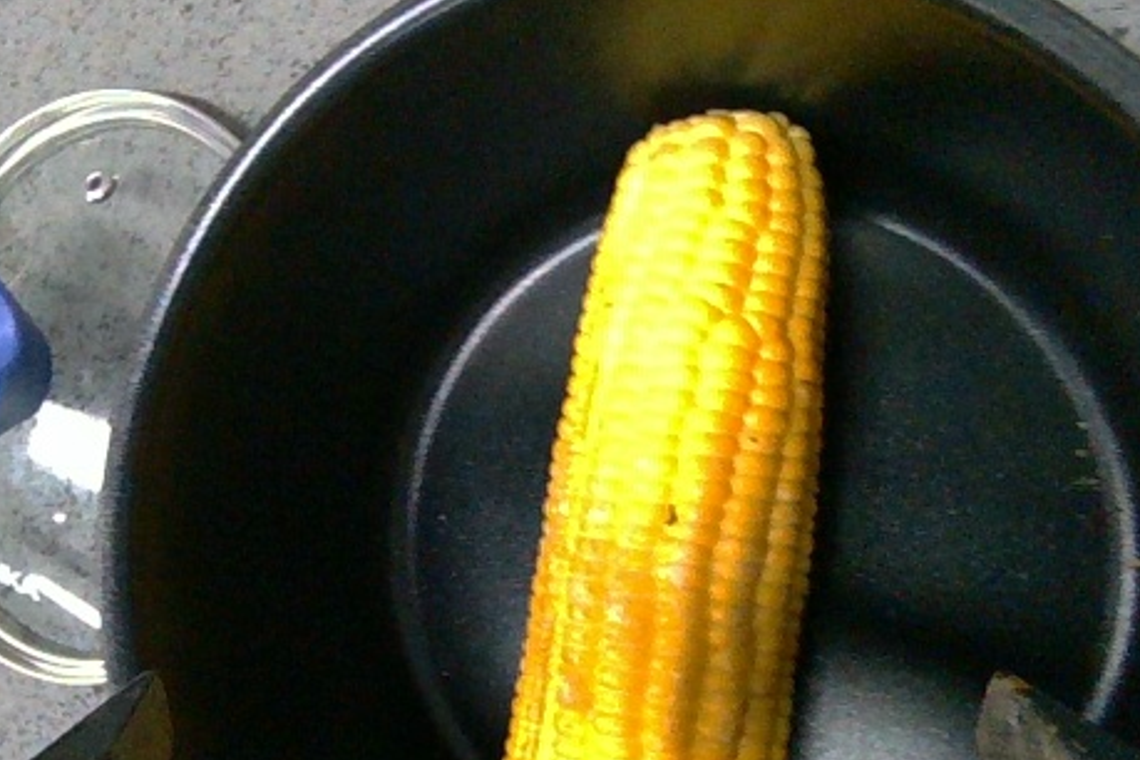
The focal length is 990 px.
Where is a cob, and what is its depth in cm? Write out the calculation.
Position in the image: (671, 540)
Endpoints: (543, 530), (811, 566)
Apparent span = sqrt((811 - 543)^2 + (566 - 530)^2) = 270 px
True span: about 4.8 cm
Depth = focal length * true span / apparent span = 990 * 4.8 / 270 = 17.6 cm
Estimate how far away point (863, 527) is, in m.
0.195
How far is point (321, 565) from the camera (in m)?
0.222
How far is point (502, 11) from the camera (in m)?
0.150
